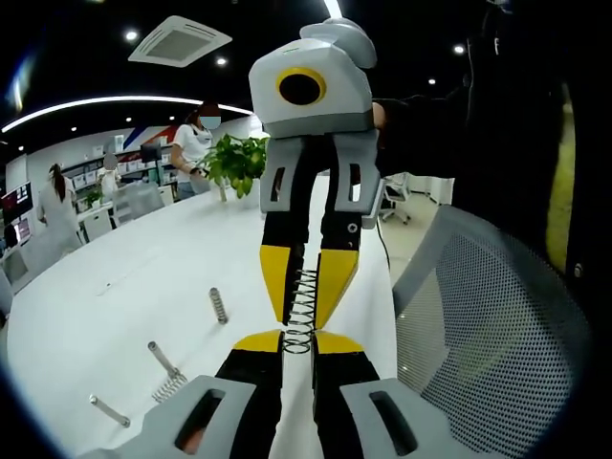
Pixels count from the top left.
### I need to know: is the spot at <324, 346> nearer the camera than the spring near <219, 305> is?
Yep.

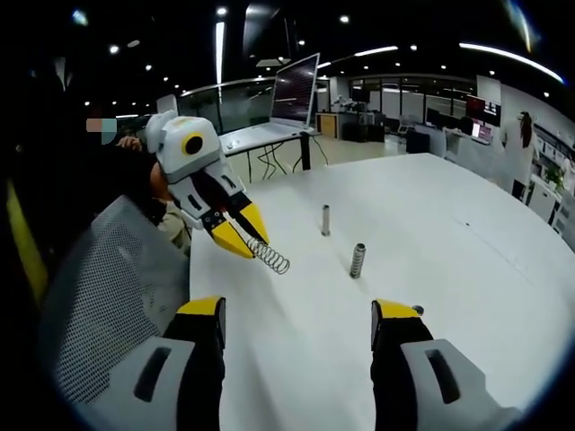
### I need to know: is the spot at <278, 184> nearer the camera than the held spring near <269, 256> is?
Nope.

